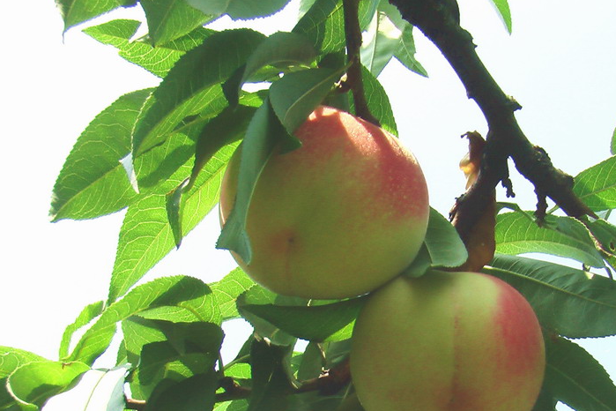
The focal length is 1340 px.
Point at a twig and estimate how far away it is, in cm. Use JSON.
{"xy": [242, 392], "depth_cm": 49.3}
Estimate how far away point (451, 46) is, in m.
0.49
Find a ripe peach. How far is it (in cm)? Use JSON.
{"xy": [333, 209], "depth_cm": 42.7}
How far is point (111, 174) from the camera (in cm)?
49.4
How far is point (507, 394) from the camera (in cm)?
44.3
